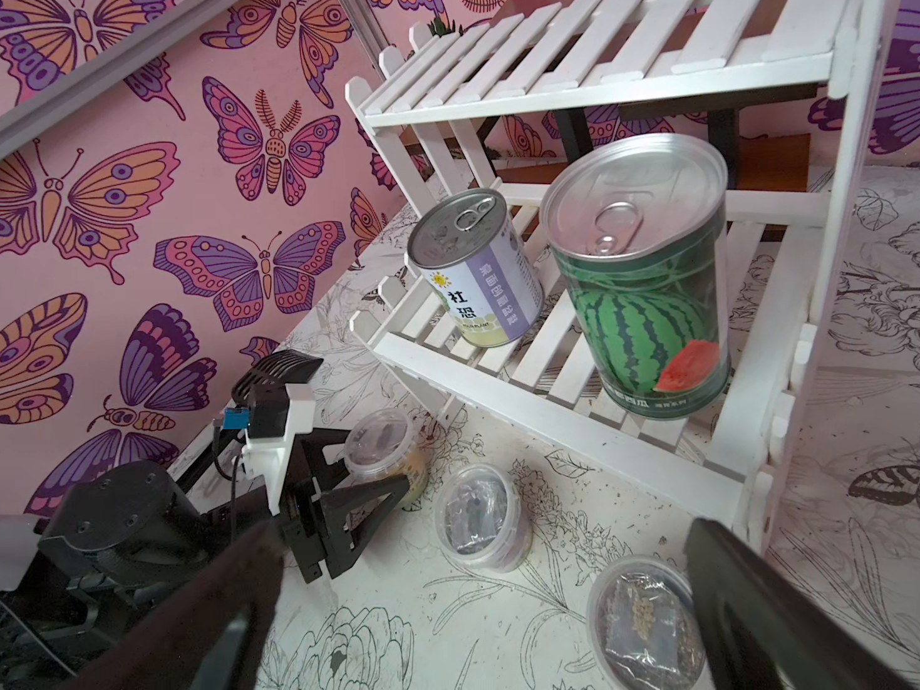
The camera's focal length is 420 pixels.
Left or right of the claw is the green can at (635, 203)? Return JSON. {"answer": "right"}
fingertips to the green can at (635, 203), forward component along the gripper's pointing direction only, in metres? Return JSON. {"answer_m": 0.112}
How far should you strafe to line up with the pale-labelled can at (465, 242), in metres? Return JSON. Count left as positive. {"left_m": 0.016}
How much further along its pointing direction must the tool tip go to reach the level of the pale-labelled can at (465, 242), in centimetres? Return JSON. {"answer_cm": 20.1}
